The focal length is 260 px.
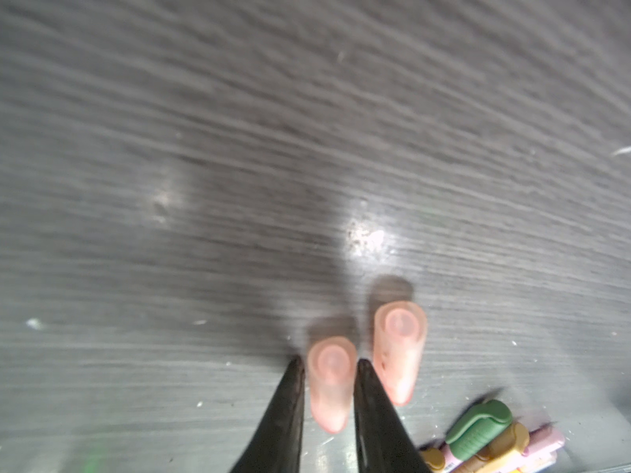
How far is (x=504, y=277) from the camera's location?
0.086 m

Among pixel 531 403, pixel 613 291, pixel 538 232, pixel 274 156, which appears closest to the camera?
pixel 274 156

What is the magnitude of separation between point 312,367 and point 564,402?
209 mm

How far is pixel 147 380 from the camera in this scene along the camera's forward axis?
0.089 m

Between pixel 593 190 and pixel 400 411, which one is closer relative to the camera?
pixel 593 190

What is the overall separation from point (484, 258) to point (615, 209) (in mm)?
41

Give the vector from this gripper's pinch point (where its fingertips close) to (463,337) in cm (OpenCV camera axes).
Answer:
(5.5, -1.0, 0.8)

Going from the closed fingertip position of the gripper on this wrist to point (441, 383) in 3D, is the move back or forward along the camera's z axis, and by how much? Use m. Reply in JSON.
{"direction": "forward", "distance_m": 0.031}

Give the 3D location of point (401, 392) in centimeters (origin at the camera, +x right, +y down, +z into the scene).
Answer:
(2.9, 4.9, 9.0)

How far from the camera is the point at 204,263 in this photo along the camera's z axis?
0.065 meters

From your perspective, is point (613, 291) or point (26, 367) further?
point (613, 291)

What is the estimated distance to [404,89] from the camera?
0.156 feet

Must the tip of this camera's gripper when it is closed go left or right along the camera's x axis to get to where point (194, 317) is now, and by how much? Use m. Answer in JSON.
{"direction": "left", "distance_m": 0.037}

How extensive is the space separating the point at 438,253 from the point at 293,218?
43mm

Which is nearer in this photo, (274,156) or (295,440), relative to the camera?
(274,156)

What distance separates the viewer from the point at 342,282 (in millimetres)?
76

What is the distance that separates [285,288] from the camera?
7.4 cm

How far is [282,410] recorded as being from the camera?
0.071 metres

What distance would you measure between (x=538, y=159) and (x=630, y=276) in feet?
0.281

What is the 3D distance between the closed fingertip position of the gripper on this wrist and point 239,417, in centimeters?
4.7

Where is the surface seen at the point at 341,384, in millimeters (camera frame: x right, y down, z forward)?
(9, 44, 86)

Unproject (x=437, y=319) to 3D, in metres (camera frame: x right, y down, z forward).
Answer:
(0.044, 0.028, 0.094)

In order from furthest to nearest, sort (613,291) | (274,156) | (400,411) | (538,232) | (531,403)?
(531,403), (400,411), (613,291), (538,232), (274,156)

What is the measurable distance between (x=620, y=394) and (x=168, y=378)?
11.95 inches

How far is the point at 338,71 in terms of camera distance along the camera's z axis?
1.75 inches

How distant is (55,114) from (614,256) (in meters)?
0.155

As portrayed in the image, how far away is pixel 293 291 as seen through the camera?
75 millimetres
